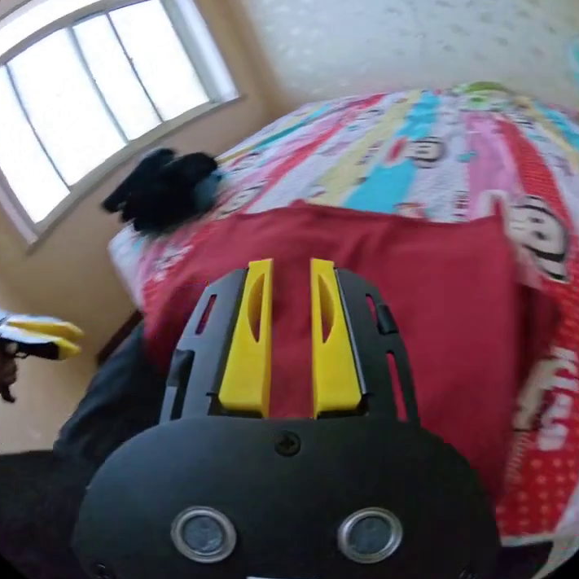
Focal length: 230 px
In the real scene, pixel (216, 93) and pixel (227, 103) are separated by 19.8cm, point to point.
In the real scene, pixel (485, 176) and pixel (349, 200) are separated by 30.0cm, point to point.
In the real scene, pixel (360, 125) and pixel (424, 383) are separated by 88.8cm, point to point.
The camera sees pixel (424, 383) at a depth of 17.0cm.
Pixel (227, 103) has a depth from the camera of 132.8cm.
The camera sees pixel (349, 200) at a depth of 41.0cm.
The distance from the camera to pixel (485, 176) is 32.3cm.
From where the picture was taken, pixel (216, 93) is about 134.1cm away.
